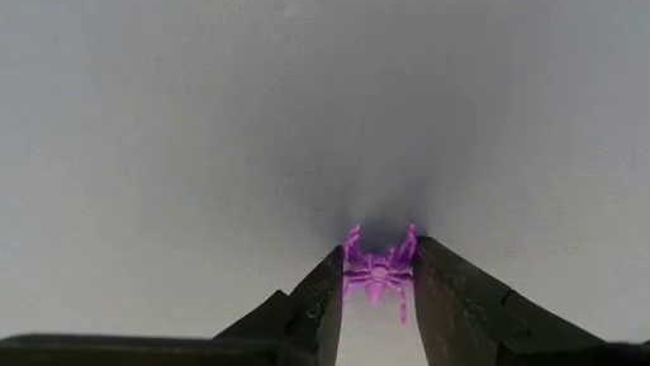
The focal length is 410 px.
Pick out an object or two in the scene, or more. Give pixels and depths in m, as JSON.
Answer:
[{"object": "tiny purple spider", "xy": [378, 275], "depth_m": 0.113}]

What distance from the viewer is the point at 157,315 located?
12.7cm

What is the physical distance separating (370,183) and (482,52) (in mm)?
42

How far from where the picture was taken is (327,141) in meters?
0.105

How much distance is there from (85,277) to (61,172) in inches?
1.33

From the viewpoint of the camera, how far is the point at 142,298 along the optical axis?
12.4 centimetres

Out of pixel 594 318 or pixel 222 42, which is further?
pixel 594 318

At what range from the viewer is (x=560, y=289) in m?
0.126

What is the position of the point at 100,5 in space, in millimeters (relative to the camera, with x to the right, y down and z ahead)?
(-50, -40, 92)

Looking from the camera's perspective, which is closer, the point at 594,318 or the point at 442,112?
the point at 442,112

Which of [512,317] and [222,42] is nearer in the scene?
[512,317]

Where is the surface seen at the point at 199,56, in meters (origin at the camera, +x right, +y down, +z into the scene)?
(-0.029, -0.030, 0.096)

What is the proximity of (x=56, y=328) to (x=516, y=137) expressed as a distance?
148mm

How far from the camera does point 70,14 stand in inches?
3.64

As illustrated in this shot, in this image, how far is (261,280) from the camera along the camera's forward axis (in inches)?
4.81

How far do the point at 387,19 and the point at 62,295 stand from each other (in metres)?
0.122

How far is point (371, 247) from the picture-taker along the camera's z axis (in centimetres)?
11.7

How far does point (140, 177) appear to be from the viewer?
108 millimetres
